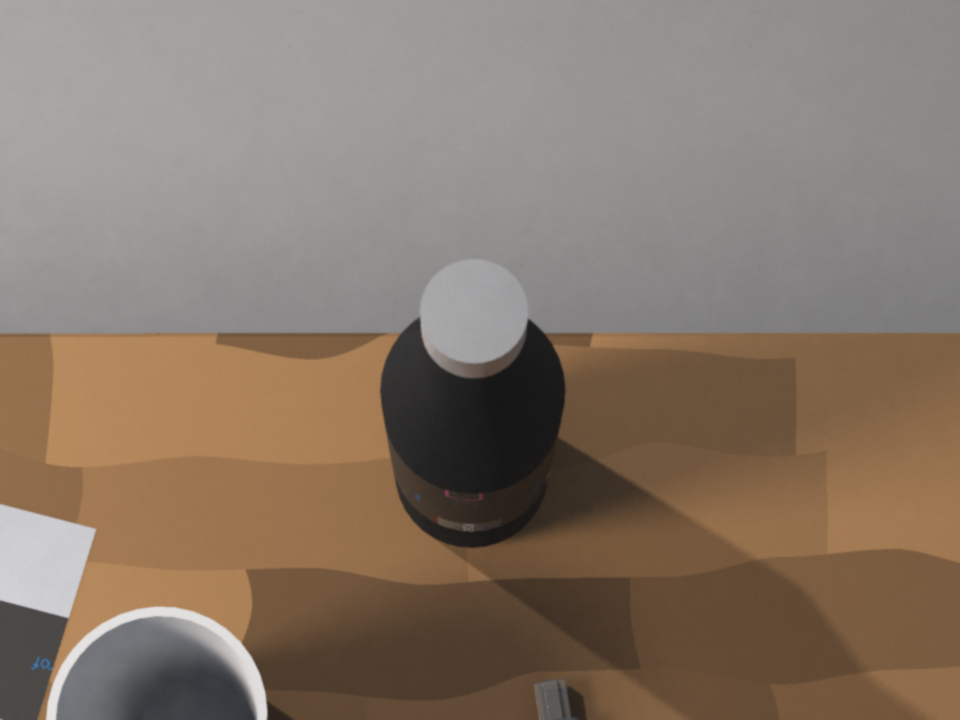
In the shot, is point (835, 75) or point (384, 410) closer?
point (384, 410)

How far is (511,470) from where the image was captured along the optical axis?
62.3cm

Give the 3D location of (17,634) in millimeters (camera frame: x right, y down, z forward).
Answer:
(-177, 105, 747)

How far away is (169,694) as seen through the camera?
73.8 centimetres

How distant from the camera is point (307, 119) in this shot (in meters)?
1.52

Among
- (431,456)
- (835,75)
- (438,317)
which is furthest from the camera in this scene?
(835,75)

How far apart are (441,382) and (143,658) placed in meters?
0.19

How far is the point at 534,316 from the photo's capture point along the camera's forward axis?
1.48m

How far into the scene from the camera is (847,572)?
0.76m

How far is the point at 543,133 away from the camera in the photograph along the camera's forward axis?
1.52m

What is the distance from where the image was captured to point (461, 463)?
2.017 feet

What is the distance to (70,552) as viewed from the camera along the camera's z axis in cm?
75.5

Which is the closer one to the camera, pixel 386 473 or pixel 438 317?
pixel 438 317

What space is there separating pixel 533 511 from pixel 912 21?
0.92 m

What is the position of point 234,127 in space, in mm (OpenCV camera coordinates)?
(-191, -181, 1518)

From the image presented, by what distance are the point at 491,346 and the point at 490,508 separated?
14.8 centimetres

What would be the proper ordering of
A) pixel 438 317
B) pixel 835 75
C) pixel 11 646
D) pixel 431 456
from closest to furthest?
pixel 438 317
pixel 431 456
pixel 11 646
pixel 835 75

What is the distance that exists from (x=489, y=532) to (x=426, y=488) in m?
0.07

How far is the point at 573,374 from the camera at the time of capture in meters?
0.77

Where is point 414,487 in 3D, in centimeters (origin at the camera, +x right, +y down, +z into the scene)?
(-2.3, 4.4, 67.5)

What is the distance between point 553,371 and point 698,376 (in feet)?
0.55

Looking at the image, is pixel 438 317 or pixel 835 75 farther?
pixel 835 75

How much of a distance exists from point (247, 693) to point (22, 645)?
0.323 ft
